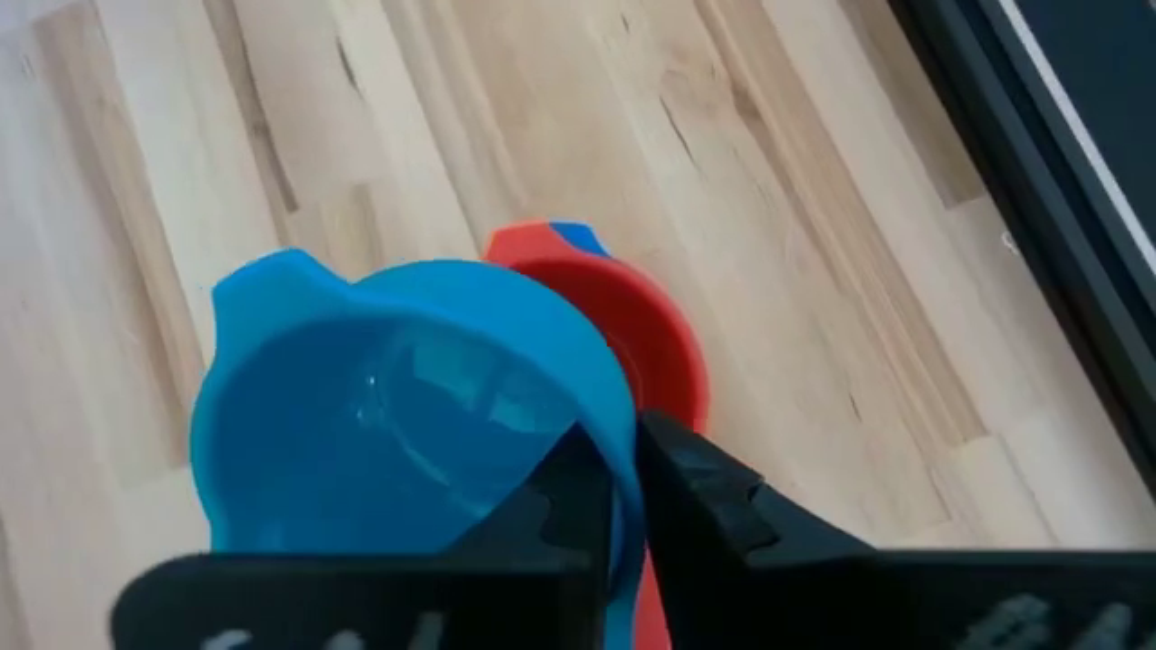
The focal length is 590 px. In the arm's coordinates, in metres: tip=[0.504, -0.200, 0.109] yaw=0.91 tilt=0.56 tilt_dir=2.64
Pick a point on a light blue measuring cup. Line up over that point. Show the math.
Light blue measuring cup: at (407, 425)
Going straight down, the gripper lands at: (630, 435)
Error right in the picture: about -0.045 m
Error up in the picture: about 0.001 m
Picture right, in the arm's axes = (cos(yaw), sin(yaw)) = (cos(0.91), sin(0.91)) = (0.614, 0.790)
Picture up, in the arm's axes = (-sin(yaw), cos(yaw)) = (-0.790, 0.614)
Move = error right * picture right + error up * picture up = -0.045 * (0.614, 0.790) + 0.001 * (-0.790, 0.614) = (-0.028, -0.035) m
Target = tip + move = (0.504, -0.200) + (-0.028, -0.035) = (0.476, -0.235) m
Distance to move = sqrt((-0.028)^2 + (-0.035)^2) = 0.045 m
Already lined up (within 0.02 m)? 0.045 >= 0.02, so no
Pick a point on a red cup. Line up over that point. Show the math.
Red cup: at (631, 325)
Going straight down, the gripper lands at: (630, 435)
Error right in the picture: about 0.001 m
Error up in the picture: about 0.030 m
Picture right, in the arm's axes = (cos(yaw), sin(yaw)) = (cos(0.91), sin(0.91)) = (0.614, 0.790)
Picture up, in the arm's axes = (-sin(yaw), cos(yaw)) = (-0.790, 0.614)
Move = error right * picture right + error up * picture up = 0.001 * (0.614, 0.790) + 0.030 * (-0.790, 0.614) = (-0.023, 0.019) m
Target = tip + move = (0.504, -0.200) + (-0.023, 0.019) = (0.481, -0.181) m
Distance to move = sqrt((-0.023)^2 + 0.019^2) = 0.030 m
Already lined up (within 0.02 m)? 0.030 >= 0.02, so no
